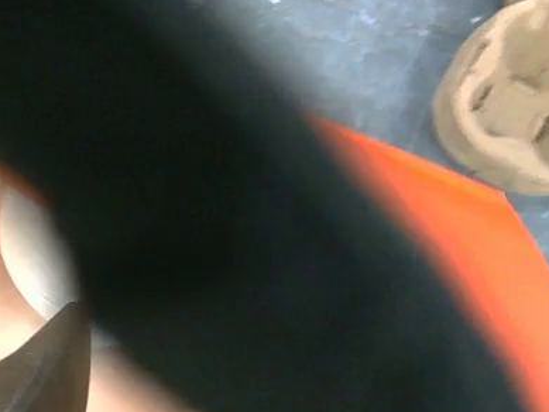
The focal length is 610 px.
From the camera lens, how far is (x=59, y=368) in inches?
3.70

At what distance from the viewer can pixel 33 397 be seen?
81mm

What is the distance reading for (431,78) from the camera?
1.554 ft

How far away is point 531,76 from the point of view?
17.57 inches

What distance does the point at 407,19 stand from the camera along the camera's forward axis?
479 mm

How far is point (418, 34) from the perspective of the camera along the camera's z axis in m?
0.48

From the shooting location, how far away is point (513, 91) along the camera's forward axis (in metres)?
0.45

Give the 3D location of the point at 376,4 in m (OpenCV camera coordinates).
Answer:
(0.071, -0.146, 0.476)

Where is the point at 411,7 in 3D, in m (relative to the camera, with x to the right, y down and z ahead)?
(0.097, -0.144, 0.481)

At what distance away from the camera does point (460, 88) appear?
39.6 cm

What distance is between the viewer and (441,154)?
464 millimetres
